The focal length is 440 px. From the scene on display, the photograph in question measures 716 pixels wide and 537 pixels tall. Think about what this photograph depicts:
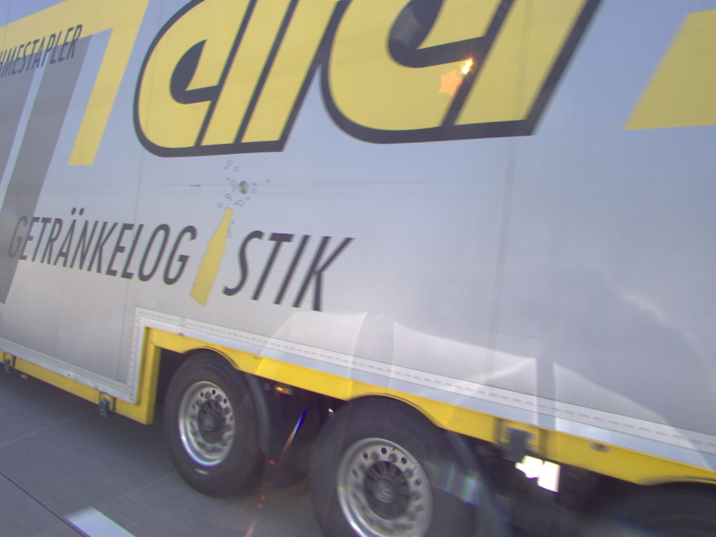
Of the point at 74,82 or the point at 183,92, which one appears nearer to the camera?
the point at 183,92

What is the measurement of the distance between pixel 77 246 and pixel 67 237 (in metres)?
0.15

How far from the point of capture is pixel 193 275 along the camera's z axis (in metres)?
2.90

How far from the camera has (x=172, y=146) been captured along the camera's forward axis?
3.11 metres

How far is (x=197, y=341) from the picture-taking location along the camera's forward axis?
2.79 metres

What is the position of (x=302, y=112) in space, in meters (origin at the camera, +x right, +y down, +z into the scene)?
(-0.31, -0.85, 2.53)

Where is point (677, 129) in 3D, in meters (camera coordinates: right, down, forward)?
(1.16, -0.48, 1.62)

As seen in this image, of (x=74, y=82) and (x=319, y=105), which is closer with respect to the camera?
(x=319, y=105)

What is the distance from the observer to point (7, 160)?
172 inches

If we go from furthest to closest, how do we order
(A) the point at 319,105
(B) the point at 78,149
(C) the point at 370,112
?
(B) the point at 78,149, (A) the point at 319,105, (C) the point at 370,112

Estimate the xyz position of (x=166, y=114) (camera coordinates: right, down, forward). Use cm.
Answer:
(-136, -105, 315)

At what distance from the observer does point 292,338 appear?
2421 millimetres

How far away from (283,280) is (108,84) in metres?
2.40

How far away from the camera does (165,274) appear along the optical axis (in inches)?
120

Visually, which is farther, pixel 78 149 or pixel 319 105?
pixel 78 149

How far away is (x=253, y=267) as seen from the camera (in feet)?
8.65

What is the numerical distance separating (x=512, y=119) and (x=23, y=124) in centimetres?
458

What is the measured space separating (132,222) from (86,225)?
59 centimetres

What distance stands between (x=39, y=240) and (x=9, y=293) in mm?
713

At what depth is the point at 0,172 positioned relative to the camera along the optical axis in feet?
14.4

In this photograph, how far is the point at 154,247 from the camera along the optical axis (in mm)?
3137

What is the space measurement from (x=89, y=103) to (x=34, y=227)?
1.24 meters

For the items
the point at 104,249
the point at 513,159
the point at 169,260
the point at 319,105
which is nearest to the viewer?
the point at 513,159
